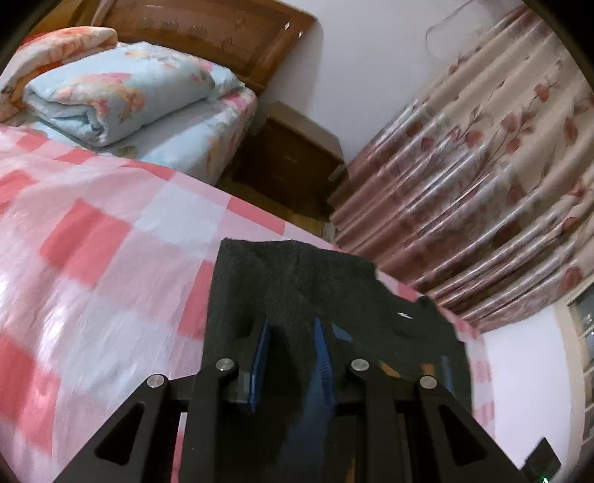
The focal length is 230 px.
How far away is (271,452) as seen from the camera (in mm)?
84

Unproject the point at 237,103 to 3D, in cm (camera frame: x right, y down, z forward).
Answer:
(-25.9, -61.7, 86.0)

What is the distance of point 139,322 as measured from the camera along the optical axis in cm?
10.0

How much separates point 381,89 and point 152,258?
4.920ft

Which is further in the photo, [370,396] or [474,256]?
[474,256]

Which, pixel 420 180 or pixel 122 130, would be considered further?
pixel 420 180

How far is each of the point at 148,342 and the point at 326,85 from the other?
1479mm

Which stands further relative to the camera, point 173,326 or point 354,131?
point 354,131

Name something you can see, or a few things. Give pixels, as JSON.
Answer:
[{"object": "folded floral quilt", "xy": [121, 88]}]

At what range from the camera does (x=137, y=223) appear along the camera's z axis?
13.2 centimetres

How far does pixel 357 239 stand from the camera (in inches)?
43.64

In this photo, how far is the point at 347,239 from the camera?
46.40 inches

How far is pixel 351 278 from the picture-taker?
0.207 metres

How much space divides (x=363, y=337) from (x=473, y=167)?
2.709 feet

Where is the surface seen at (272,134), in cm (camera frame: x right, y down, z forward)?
(-12.0, -54.6, 107.3)

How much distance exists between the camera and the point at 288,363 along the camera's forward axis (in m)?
0.120

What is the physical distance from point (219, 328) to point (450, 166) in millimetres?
969

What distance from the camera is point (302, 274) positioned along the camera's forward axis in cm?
17.1
